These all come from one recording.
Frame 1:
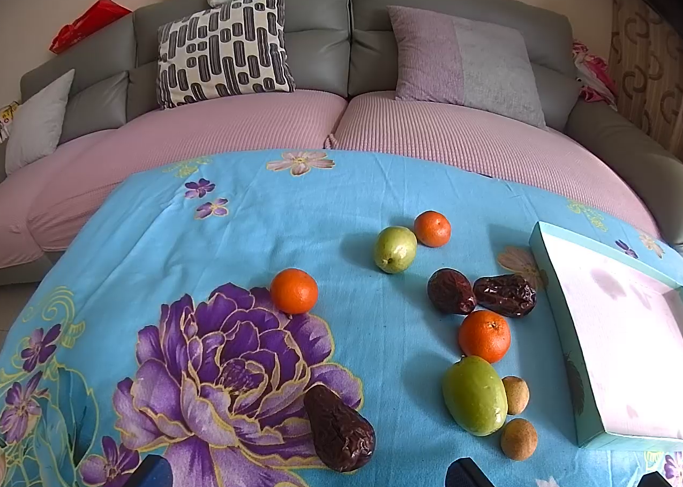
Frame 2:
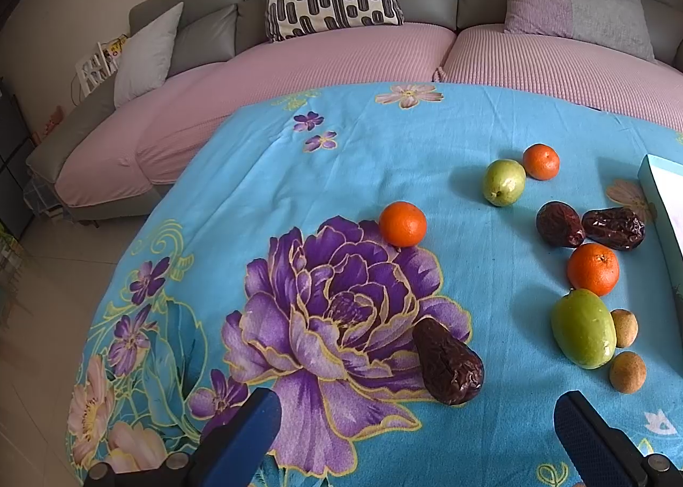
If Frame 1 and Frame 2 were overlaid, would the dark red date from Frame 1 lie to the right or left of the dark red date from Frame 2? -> left
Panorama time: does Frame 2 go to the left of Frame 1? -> yes
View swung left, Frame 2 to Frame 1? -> no
